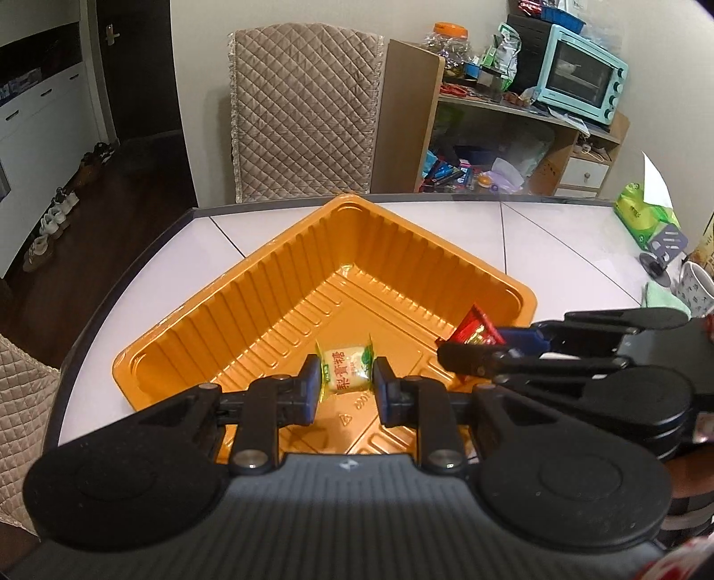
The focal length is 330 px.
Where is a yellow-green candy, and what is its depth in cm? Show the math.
Location: (345, 368)
Endpoints: (343, 347), (349, 392)
Size in the image = √((349 - 343)² + (392 - 347)²) = 45 px
True size ≈ 2.2 cm
Depth = focal length · true size / size in the image = 330 · 2.2 / 45 = 16.1 cm
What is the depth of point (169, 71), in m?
1.878
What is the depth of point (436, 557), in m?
0.035
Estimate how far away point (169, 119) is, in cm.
218.8
